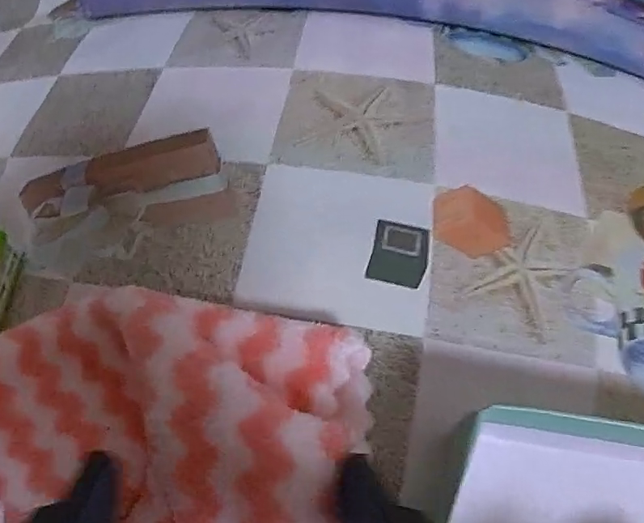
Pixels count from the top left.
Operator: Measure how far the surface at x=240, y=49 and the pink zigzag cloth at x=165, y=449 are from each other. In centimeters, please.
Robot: 20.3 centimeters
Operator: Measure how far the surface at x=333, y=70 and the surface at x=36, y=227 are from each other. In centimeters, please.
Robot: 15.5 centimeters
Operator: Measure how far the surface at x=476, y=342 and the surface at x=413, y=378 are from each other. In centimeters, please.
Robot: 2.6 centimeters
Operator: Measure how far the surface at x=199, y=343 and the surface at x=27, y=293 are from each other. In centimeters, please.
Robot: 9.4 centimeters
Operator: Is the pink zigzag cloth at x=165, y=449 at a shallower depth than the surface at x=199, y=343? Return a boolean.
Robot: True
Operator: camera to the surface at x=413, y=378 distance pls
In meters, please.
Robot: 0.158 meters
